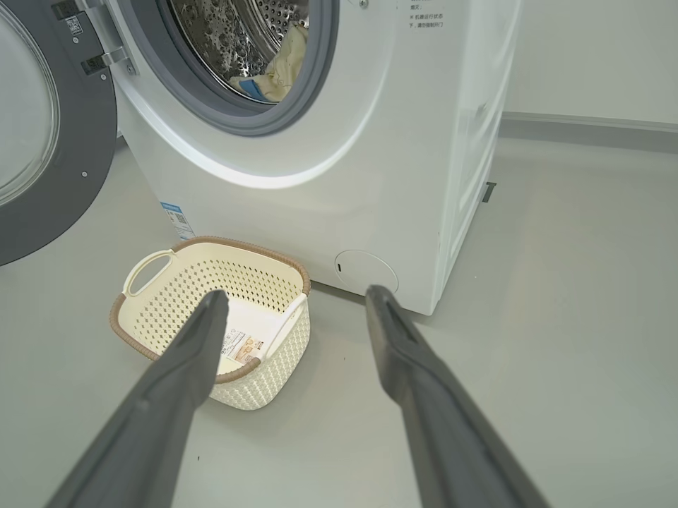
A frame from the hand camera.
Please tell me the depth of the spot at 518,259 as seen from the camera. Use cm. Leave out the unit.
67.5

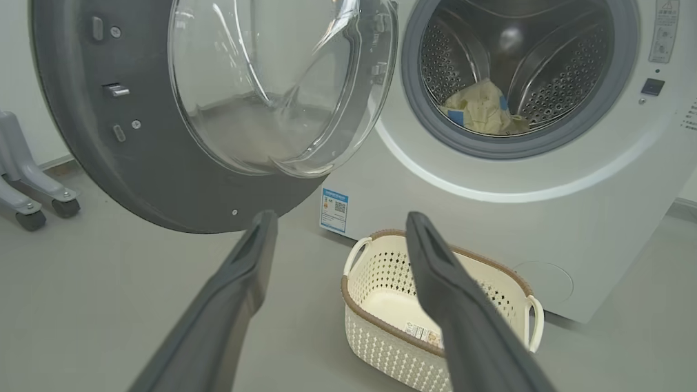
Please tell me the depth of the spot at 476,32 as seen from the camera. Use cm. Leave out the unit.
81.2

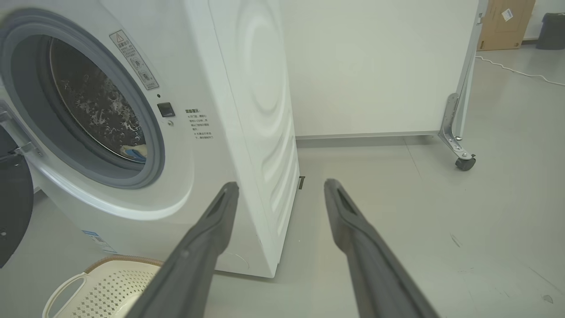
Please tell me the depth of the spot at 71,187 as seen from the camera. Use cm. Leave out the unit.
50.7

